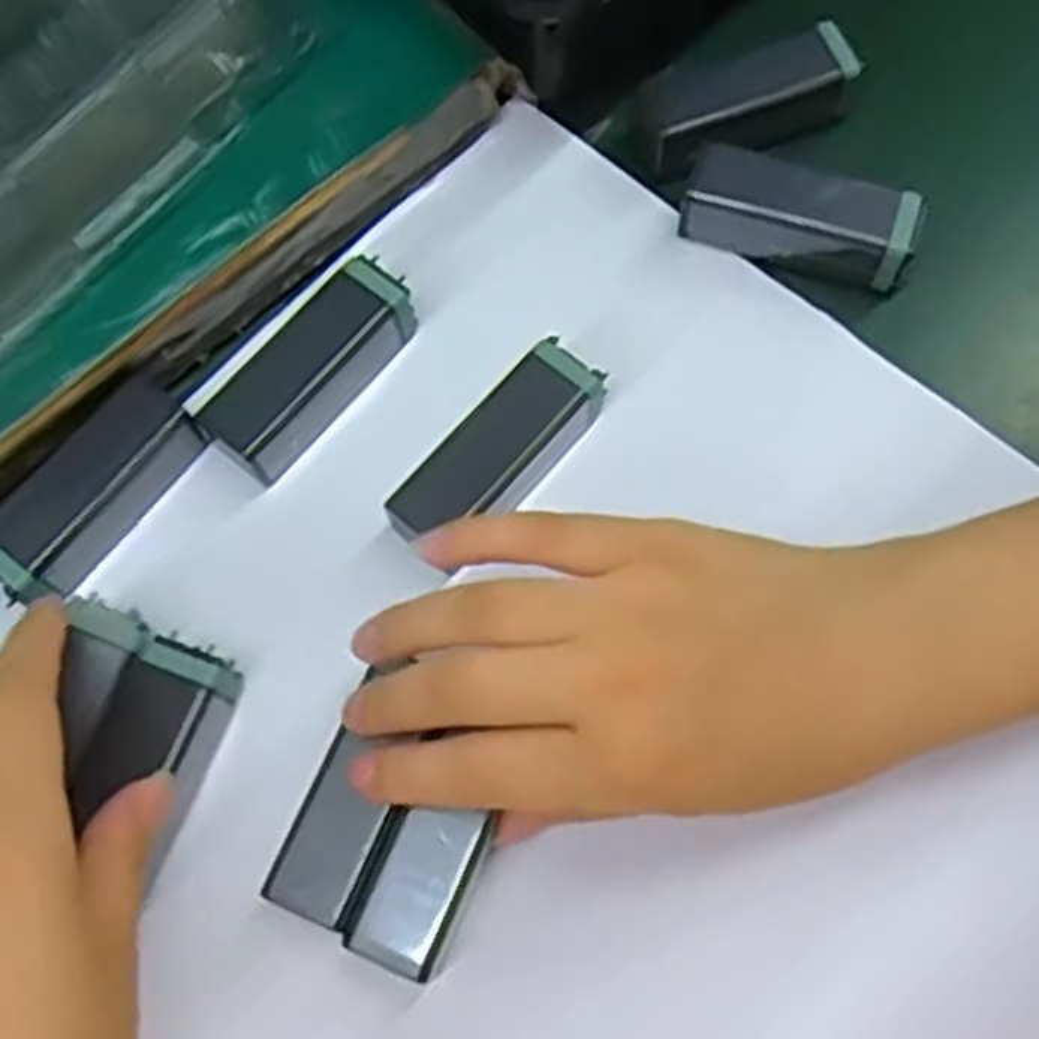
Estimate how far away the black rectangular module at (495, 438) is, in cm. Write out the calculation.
Opposite edges: (579, 359), (406, 540)
Real size: about 8.0 cm
Size in the image = sqrt((579 - 406)^2 + (540 - 359)^2) = 250 px
Focal length: about 1110 px
Depth = focal length * real size / size in the image = 1110 * 8.0 / 250 = 35.5 cm
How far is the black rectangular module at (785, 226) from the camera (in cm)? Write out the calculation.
Opposite edges: (686, 187), (913, 245)
Real size: about 7.8 cm
Size in the image = sqrt((913 - 686)^2 + (245 - 187)^2) = 234 px
Depth = focal length * real size / size in the image = 1110 * 7.8 / 234 = 37.0 cm
